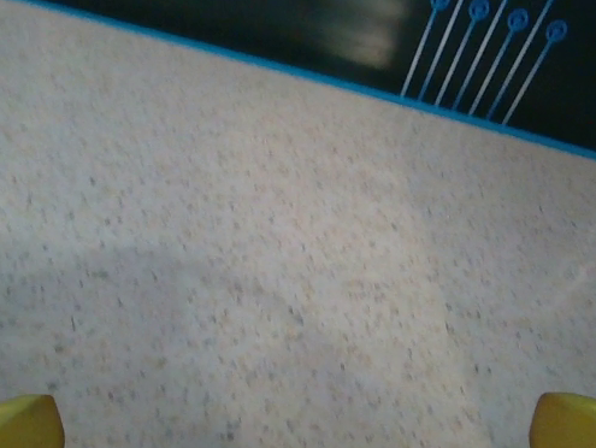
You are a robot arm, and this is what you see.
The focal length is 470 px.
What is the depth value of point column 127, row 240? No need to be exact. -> About 25 cm.
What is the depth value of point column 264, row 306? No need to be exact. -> About 24 cm.
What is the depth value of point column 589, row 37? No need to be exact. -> About 44 cm.
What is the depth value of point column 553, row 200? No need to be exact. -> About 38 cm.
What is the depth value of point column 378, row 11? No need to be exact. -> About 45 cm.
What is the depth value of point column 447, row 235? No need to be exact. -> About 32 cm.
